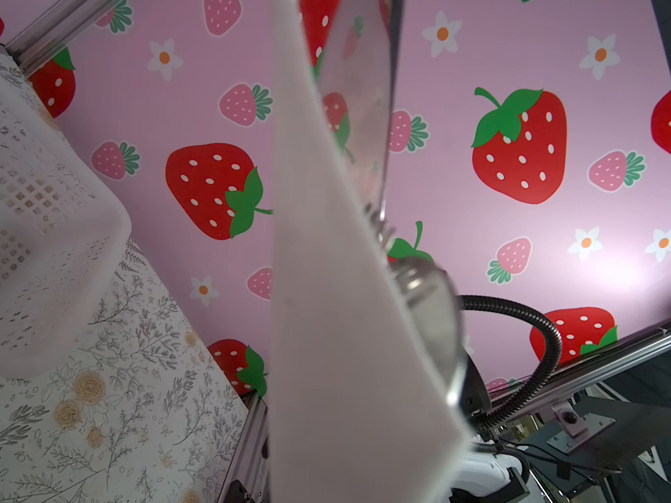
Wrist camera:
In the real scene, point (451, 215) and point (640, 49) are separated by 37.4 cm, point to point.
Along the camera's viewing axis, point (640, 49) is 57.5 cm out.
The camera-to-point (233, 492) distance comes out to 48.7 cm.
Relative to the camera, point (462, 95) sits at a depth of 59.2 cm.
